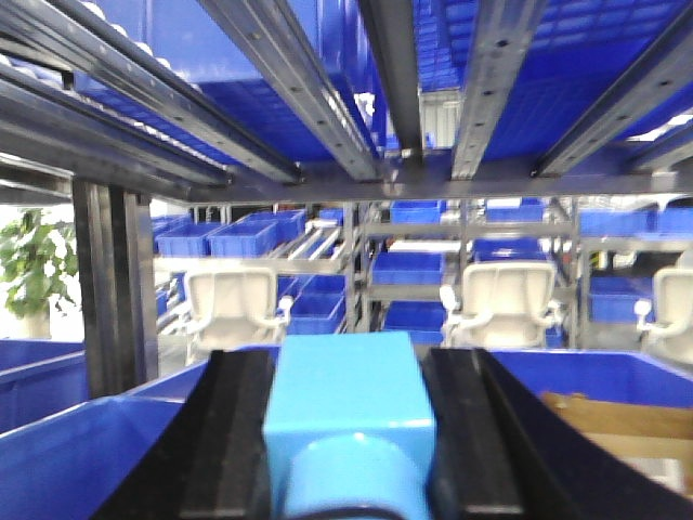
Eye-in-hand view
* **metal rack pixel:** (325, 98)
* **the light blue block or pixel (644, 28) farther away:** Pixel (644, 28)
